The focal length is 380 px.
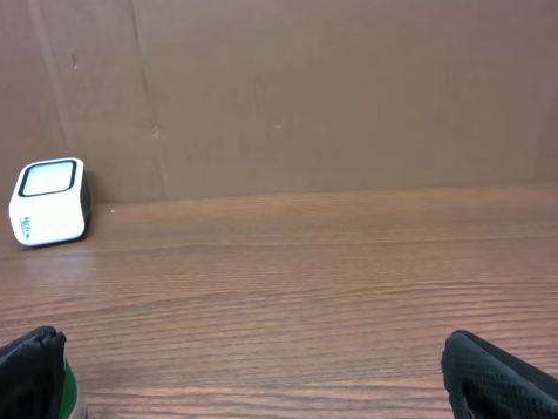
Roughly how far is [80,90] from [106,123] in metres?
0.059

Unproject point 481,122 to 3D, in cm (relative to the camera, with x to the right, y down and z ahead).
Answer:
(31.3, -13.5, 60.1)

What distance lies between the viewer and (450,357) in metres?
0.095

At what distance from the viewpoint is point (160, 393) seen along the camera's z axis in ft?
0.973

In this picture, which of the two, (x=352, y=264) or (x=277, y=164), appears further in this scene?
(x=277, y=164)

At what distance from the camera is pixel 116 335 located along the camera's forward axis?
35.5 cm

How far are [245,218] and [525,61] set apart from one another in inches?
18.38

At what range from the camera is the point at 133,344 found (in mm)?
344

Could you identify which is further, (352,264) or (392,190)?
(392,190)

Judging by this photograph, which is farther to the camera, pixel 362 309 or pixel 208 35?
pixel 208 35

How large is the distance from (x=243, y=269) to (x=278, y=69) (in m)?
0.300

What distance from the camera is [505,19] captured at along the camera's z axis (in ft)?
1.763

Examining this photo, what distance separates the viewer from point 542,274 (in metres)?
0.421

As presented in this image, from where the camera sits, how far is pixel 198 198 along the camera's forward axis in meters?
0.642

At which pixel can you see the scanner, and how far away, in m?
[48, 201], 0.494 m

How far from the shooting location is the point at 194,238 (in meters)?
0.515

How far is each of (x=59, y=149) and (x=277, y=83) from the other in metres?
0.368

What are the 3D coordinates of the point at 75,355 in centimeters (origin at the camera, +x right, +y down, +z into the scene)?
(-18.4, 13.1, 33.4)
